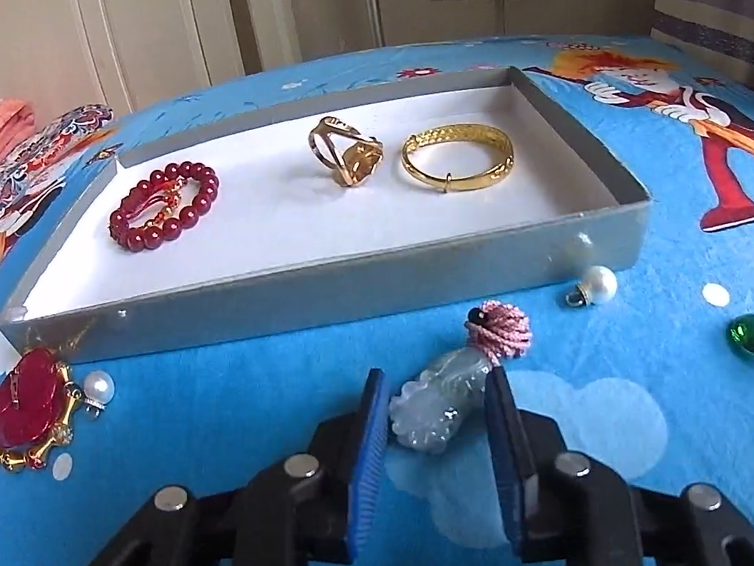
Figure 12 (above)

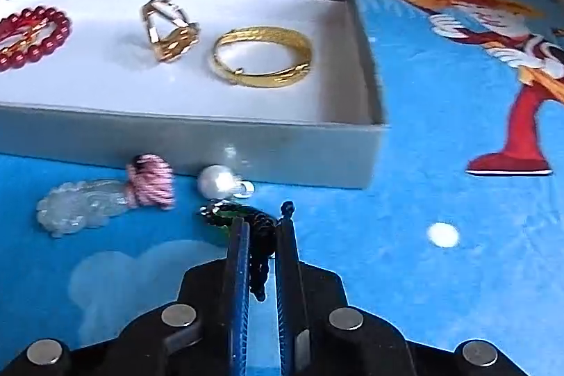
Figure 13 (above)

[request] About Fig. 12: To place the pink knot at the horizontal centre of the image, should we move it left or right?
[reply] Left
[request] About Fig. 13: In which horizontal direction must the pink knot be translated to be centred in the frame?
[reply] Right
